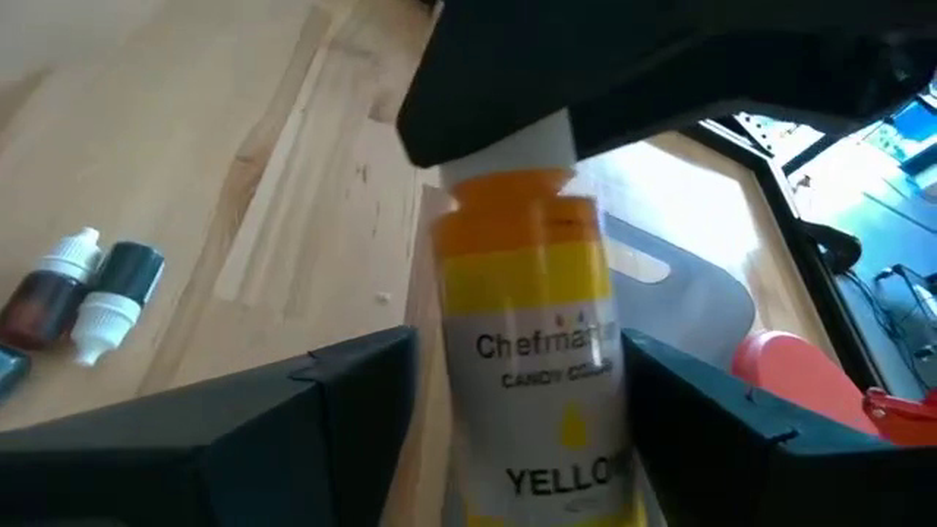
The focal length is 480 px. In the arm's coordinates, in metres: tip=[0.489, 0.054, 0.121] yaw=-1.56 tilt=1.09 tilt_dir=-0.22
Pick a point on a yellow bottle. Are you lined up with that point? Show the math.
Yellow bottle: pixel (545, 469)
Where the gripper would land if lowered vertically: (523, 345)
Offset right in the picture ~ -0.003 m
Offset up in the picture ~ -0.030 m
Picture right, in the arm's axes = (cos(yaw), sin(yaw)) = (cos(-1.56), sin(-1.56)) = (0.011, -1.000)
Picture up, in the arm's axes = (-sin(yaw), cos(yaw)) = (1.000, 0.011)
Move = offset right * picture right + offset up * picture up = -0.003 * (0.011, -1.000) + (-0.030) * (1.000, 0.011) = (-0.030, 0.003) m
Goal = tip + move = (0.489, 0.054) + (-0.030, 0.003) = (0.459, 0.057) m
Length of the move = sqrt((-0.030)**2 + 0.003**2) = 0.030 m
Lined up (within 0.02 m)? 0.030 >= 0.02, so no
